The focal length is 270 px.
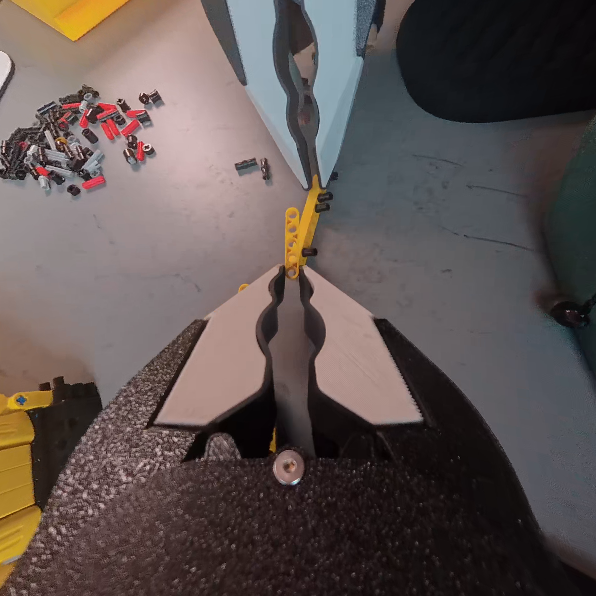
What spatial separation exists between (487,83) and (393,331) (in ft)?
0.642

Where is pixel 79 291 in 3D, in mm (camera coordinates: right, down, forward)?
(-146, -4, 179)

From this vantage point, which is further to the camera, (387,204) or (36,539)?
(387,204)

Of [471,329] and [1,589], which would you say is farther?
[471,329]

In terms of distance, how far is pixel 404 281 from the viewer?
0.535 feet

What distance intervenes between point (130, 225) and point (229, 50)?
0.411 feet

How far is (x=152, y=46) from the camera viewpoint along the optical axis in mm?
243

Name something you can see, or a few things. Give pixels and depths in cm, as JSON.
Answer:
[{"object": "green cushion", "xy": [586, 253], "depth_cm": 13.9}, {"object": "long beam", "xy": [311, 215], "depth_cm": 16.7}, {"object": "yellow box", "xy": [73, 1], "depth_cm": 22.7}]

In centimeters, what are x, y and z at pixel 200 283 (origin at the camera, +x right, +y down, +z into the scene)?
(-6.3, -0.9, 17.4)

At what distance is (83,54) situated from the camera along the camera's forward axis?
0.248 meters

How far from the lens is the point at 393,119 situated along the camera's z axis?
0.198 m

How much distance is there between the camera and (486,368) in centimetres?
14.6

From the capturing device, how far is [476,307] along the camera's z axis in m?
0.155

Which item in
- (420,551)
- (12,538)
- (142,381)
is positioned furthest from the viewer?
(12,538)

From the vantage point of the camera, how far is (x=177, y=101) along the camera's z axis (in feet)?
0.727

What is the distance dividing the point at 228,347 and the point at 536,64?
0.853ft

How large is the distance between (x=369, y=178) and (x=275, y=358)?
0.136m

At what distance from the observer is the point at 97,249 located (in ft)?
0.615
